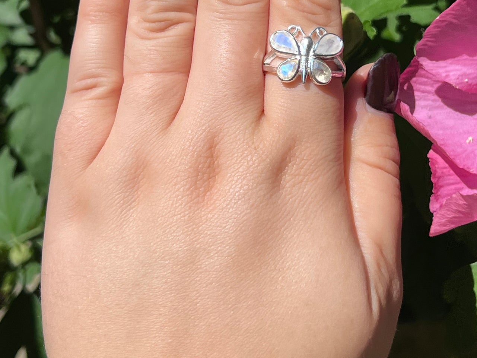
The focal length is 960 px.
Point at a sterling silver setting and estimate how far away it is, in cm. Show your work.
Position in the image: (305, 55)
Endpoints: (267, 52), (342, 58)
Size in pixels = sqrt((342 - 267)^2 + (58 - 52)^2) = 75 px
Actual size: about 1.9 cm
Depth = focal length * actual size / size in pixels = 960 * 1.9 / 75 = 24.3 cm
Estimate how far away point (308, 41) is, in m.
0.247
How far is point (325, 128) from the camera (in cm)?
24.5
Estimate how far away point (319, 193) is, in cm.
23.8
